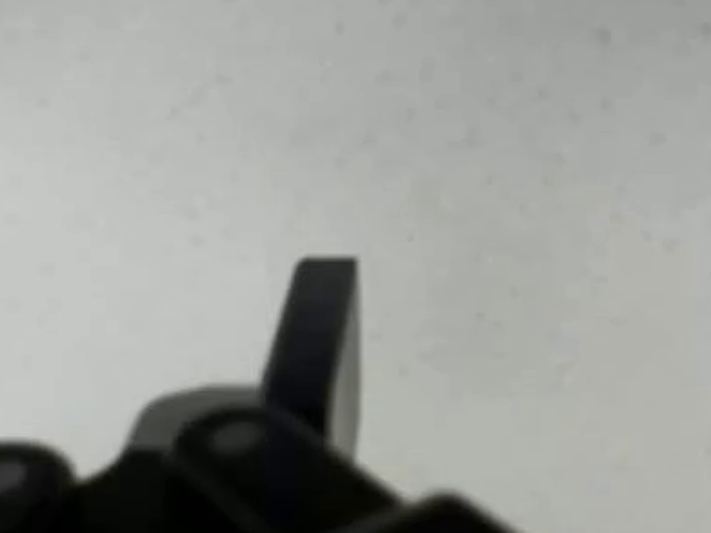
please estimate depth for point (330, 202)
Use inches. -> 16.7
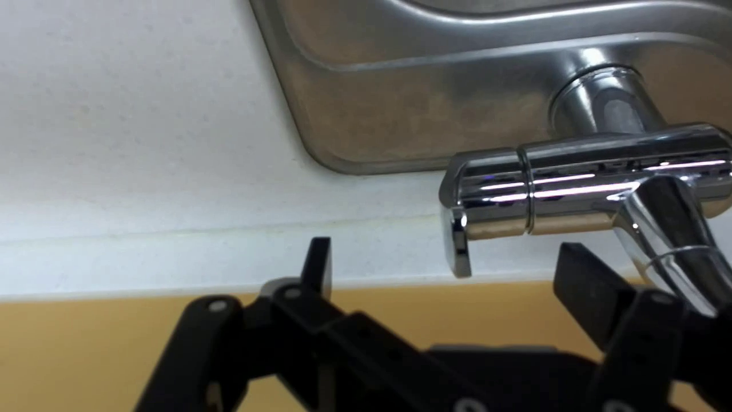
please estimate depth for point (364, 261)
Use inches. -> 12.8
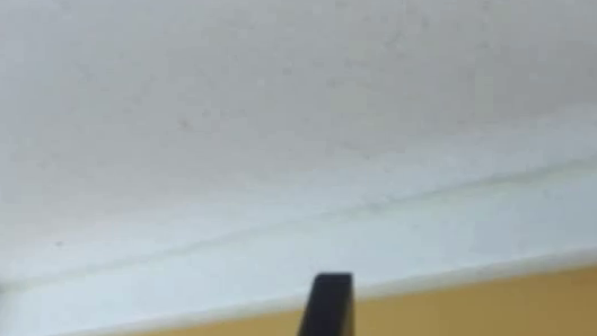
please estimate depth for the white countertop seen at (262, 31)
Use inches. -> 15.5
